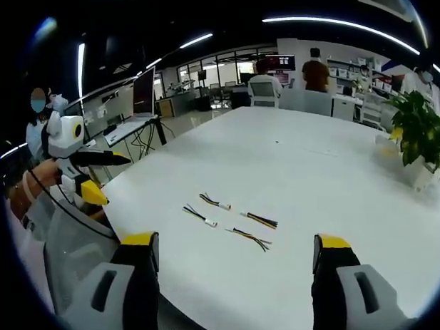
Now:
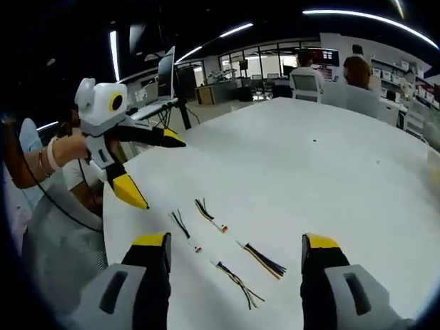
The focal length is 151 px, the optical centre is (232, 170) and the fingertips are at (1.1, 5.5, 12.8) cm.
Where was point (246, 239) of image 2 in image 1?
[246, 210]
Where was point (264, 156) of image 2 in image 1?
[242, 157]
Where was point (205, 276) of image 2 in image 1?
[226, 240]
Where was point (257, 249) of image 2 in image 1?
[254, 214]
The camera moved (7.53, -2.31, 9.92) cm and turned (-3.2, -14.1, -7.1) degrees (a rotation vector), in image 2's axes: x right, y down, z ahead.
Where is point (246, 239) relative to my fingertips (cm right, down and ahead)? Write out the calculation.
Match in image 1: (246, 210)
Lens distortion: small
Corrected for the turn = (246, 210) rotated by (3.2, 14.1, 7.1) degrees = (280, 207)
Shift in x = 280 - 246 = 34 px
Pixels from centre = 280 - 232 = 48 px
Depth = (focal length * move right - pixels from centre * move ahead) / shift = (151 * 7.53 - 48 * 9.92) / 34 = (1137.03 - 476.16) / 34 = 660.87 / 34 = 19.4 cm
Right of the camera ~ 2.0 cm
Down from the camera ~ 9.7 cm
From the fingertips = (right, down, depth) - fingertips = (2.0, 9.7, 19.4) - (1.1, 5.5, 12.8) = (0.9, 4.2, 6.6) cm
Is that point where the fingertips would close? no
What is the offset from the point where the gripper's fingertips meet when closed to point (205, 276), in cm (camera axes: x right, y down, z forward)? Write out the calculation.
Match in image 1: (226, 240)
Lens distortion: too large to triangulate
Depth by eye ~ 16.0 cm
Right of the camera ~ -3.6 cm
Down from the camera ~ 14.0 cm
From the fingertips = (right, down, depth) - fingertips = (-3.6, 14.0, 16.0) - (1.1, 5.5, 12.8) = (-4.7, 8.5, 3.2) cm
Is that point where the fingertips would close? no
